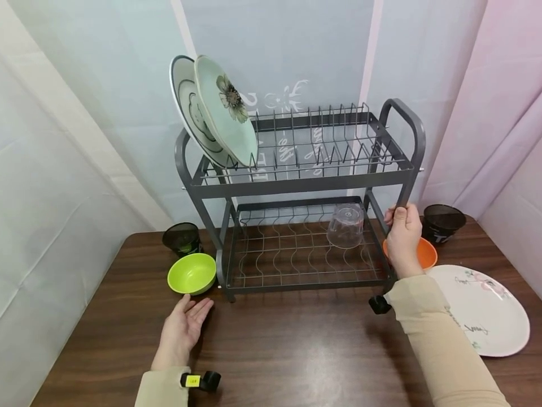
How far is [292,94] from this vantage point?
513mm

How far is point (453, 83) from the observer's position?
490mm

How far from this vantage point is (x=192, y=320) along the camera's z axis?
51.8 cm

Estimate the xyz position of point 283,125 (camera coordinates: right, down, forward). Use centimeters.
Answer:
(2.8, -18.6, 55.8)

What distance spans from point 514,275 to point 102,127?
963mm

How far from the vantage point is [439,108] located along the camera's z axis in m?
0.52

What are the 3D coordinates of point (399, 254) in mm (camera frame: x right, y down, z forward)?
(216, 95, 431)

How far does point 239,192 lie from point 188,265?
0.32 m

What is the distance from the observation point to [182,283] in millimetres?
607

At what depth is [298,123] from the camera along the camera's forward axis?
56.0 centimetres

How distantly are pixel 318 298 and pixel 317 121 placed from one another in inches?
16.89

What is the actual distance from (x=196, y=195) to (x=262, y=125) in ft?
0.80

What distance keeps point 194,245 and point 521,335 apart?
2.250ft

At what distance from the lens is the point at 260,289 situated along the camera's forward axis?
60.0cm

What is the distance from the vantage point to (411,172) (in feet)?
1.26

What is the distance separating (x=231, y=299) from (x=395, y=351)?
350mm

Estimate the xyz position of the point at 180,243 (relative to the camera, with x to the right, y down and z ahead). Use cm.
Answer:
(-23.9, 11.7, 69.5)

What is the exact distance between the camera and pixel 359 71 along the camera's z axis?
477mm
